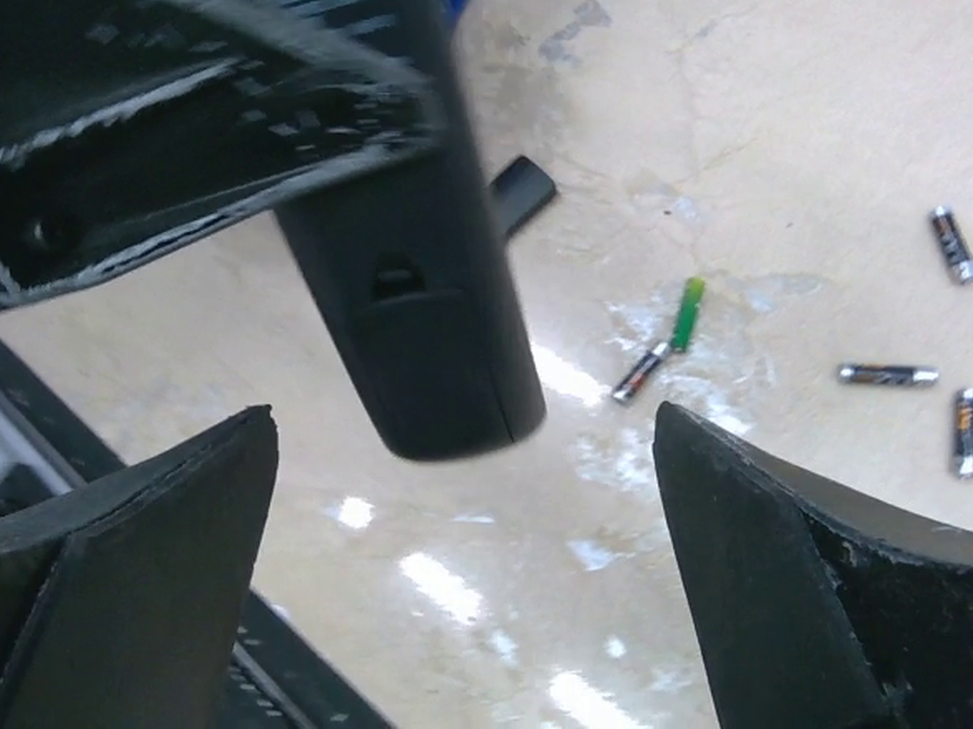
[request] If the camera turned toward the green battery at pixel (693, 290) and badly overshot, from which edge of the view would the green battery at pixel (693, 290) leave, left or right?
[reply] left
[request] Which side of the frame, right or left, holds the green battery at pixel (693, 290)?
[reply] right
